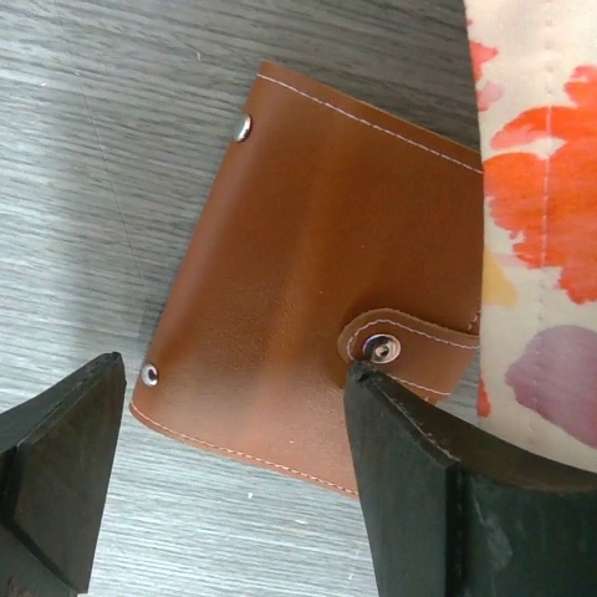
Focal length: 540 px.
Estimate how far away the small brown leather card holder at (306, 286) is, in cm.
14.6
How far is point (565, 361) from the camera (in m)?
0.104
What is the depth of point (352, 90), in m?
0.134
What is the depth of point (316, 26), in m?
0.128
